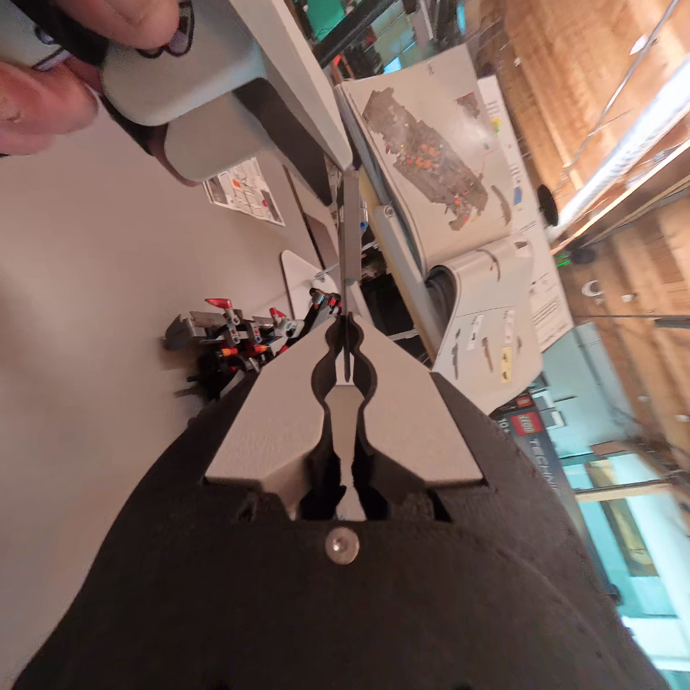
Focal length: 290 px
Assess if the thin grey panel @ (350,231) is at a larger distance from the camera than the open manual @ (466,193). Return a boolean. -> false
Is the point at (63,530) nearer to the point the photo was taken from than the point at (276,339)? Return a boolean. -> true
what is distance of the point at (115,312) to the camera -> Close to 0.216m.
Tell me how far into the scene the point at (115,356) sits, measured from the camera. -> Roughly 0.205m from the viewpoint.
